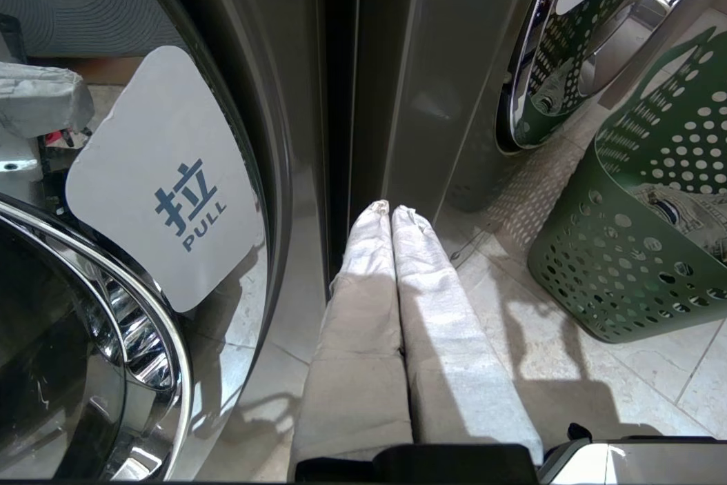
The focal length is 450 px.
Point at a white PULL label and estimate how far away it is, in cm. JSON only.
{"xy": [162, 183], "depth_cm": 13.8}
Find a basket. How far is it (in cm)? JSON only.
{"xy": [631, 272], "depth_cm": 55.7}
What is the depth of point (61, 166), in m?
0.11
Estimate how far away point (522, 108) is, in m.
0.35
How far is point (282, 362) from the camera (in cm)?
38.8
